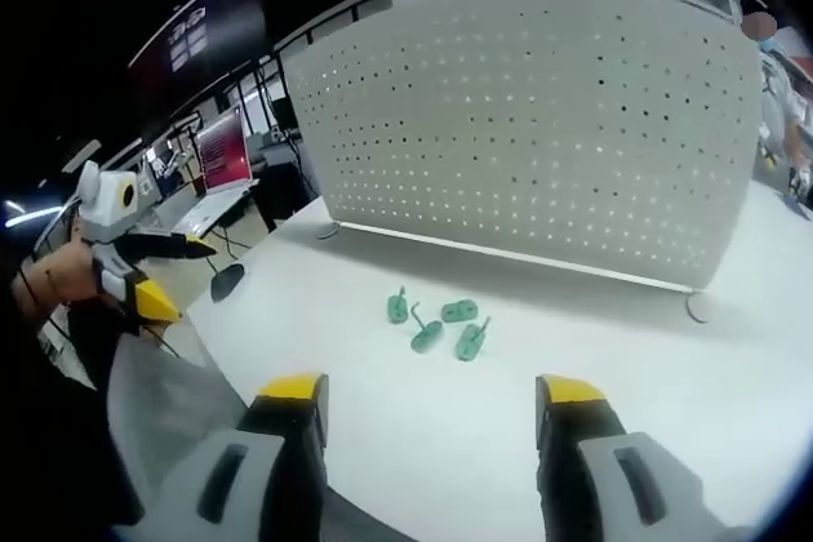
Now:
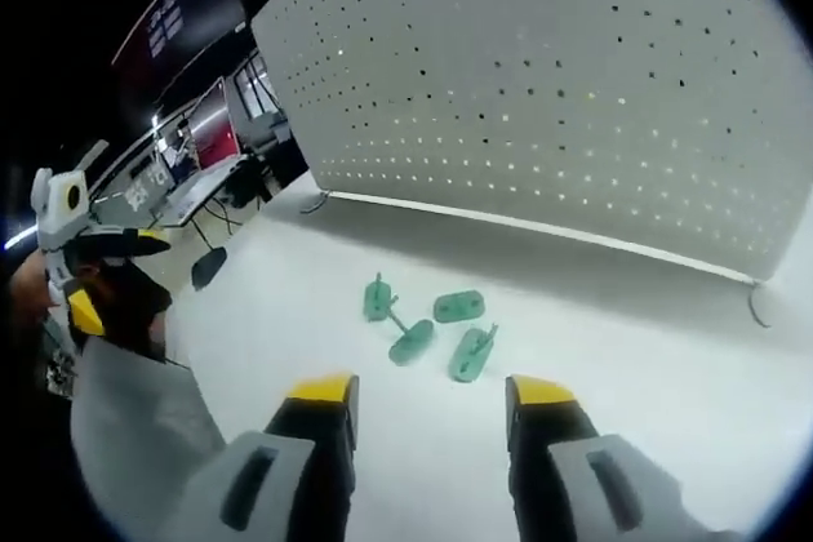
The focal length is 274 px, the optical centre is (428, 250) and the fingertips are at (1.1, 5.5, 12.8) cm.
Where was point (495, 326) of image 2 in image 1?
[486, 321]
